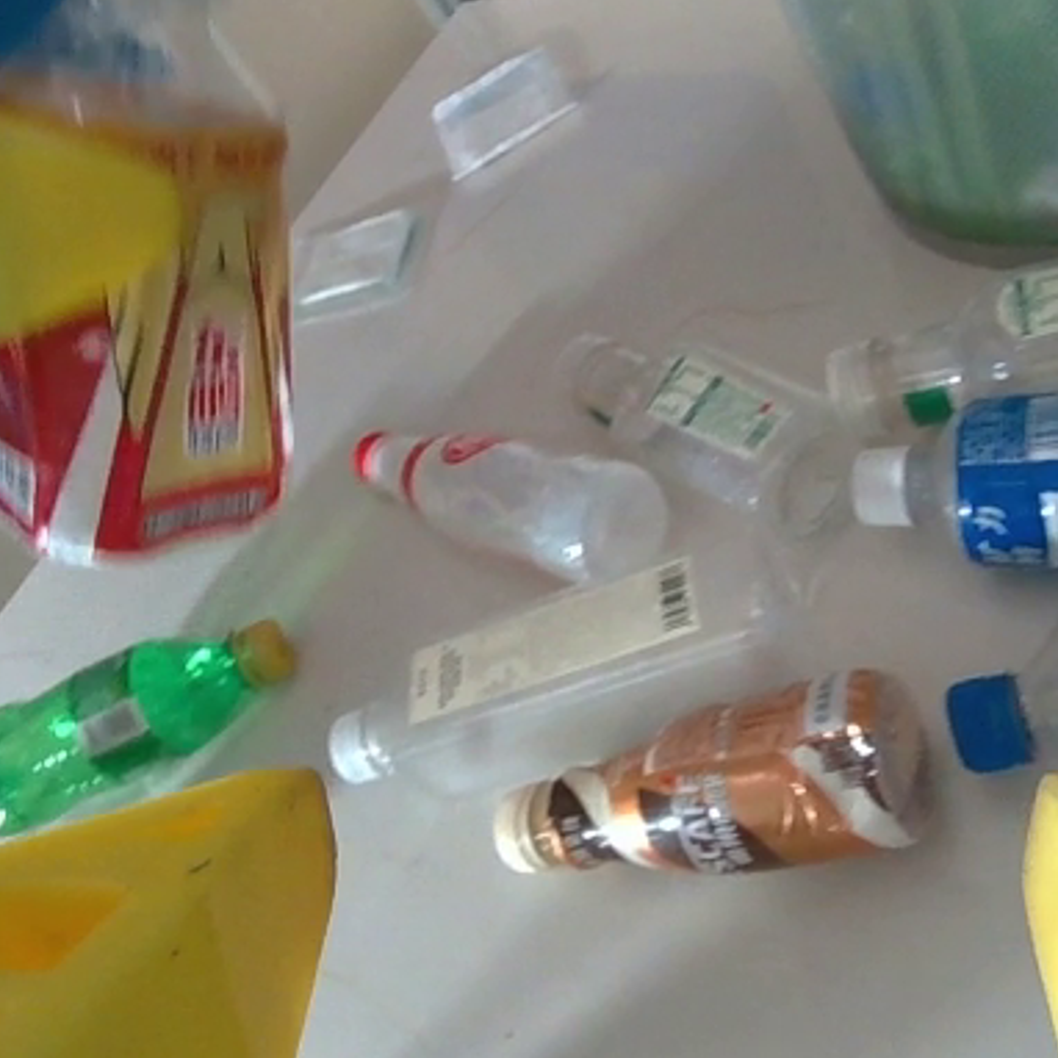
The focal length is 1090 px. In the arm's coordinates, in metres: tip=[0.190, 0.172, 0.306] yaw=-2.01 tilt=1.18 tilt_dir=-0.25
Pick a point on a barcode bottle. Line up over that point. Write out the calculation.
Barcode bottle: pixel (547, 660)
Spot straight below the gripper: below the picture
Gap right in the picture ≈ -0.162 m
Gap up in the picture ≈ 0.158 m
Picture right, in the arm's axes = (cos(yaw), sin(yaw)) = (cos(-2.01), sin(-2.01)) = (-0.425, -0.905)
Picture up, in the arm's axes = (-sin(yaw), cos(yaw)) = (0.905, -0.425)
Move = gap right · picture right + gap up · picture up = -0.162 · (-0.425, -0.905) + 0.158 · (0.905, -0.425) = (0.212, 0.079) m
New position = tip + move = (0.190, 0.172) + (0.212, 0.079) = (0.402, 0.251) m
Distance to move = √(0.212² + 0.079²) = 0.226 m
Lined up before moving (within 0.02 m)? 0.226 ≥ 0.02, so no
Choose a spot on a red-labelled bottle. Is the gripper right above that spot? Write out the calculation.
Red-labelled bottle: pixel (131, 366)
Spot straight below the gripper: below the picture
Gap right in the picture ≈ -0.121 m
Gap up in the picture ≈ 0.108 m
Picture right, in the arm's axes = (cos(yaw), sin(yaw)) = (cos(-2.01), sin(-2.01)) = (-0.425, -0.905)
Picture up, in the arm's axes = (-sin(yaw), cos(yaw)) = (0.905, -0.425)
Move = gap right · picture right + gap up · picture up = -0.121 · (-0.425, -0.905) + 0.108 · (0.905, -0.425) = (0.149, 0.064) m
New position = tip + move = (0.190, 0.172) + (0.149, 0.064) = (0.339, 0.236) m
Distance to move = √(0.149² + 0.064²) = 0.162 m
Lined up (within 0.02 m)? 0.162 ≥ 0.02, so no
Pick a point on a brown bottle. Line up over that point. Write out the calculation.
Brown bottle: pixel (713, 801)
Spot straight below the gripper: below the picture
Gap right in the picture ≈ -0.096 m
Gap up in the picture ≈ 0.095 m
Picture right, in the arm's axes = (cos(yaw), sin(yaw)) = (cos(-2.01), sin(-2.01)) = (-0.425, -0.905)
Picture up, in the arm's axes = (-sin(yaw), cos(yaw)) = (0.905, -0.425)
Move = gap right · picture right + gap up · picture up = -0.096 · (-0.425, -0.905) + 0.095 · (0.905, -0.425) = (0.127, 0.047) m
New position = tip + move = (0.190, 0.172) + (0.127, 0.047) = (0.317, 0.219) m
Distance to move = √(0.127² + 0.047²) = 0.135 m
Lined up before moving (within 0.02 m)? 0.135 ≥ 0.02, so no
